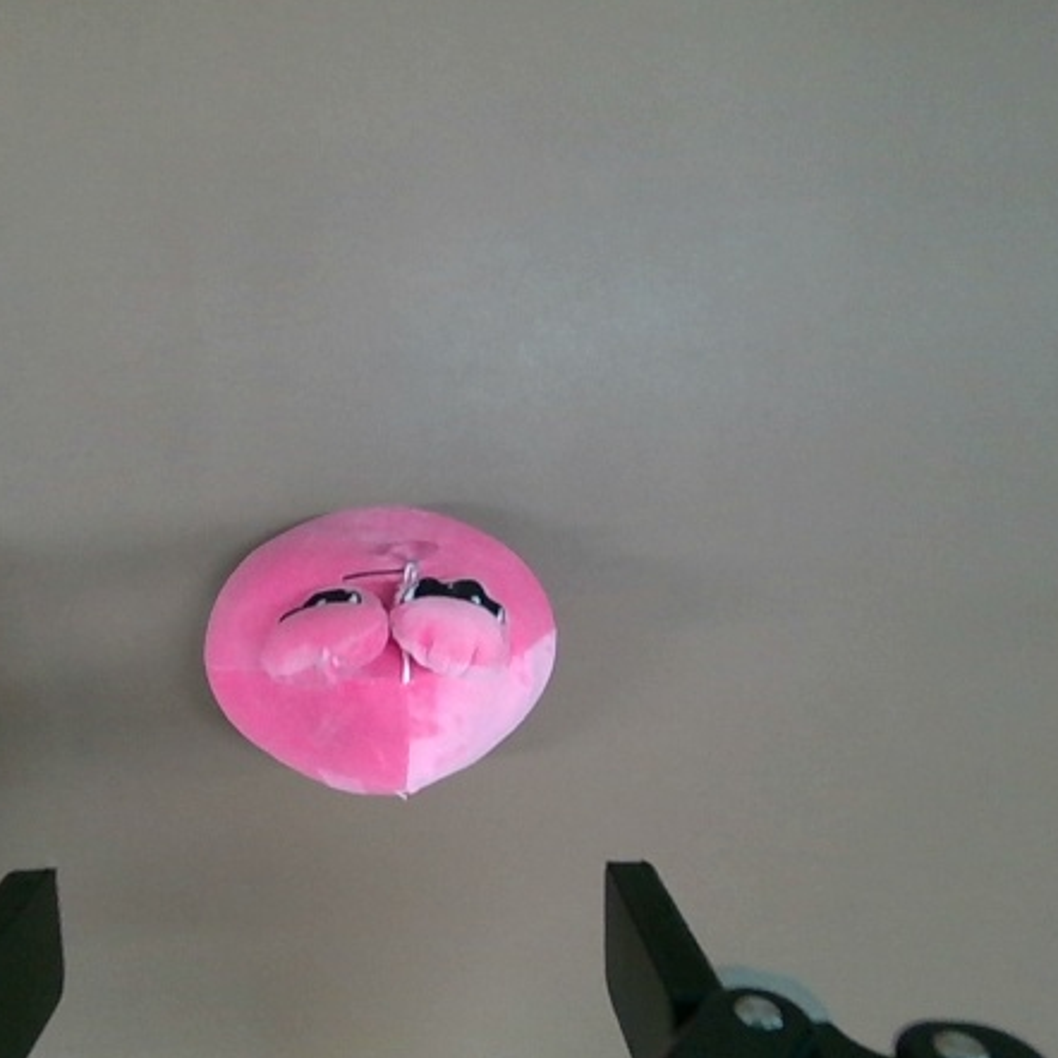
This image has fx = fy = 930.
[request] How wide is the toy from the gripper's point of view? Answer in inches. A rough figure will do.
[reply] 7 in.
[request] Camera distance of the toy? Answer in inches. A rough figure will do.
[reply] 16 in.
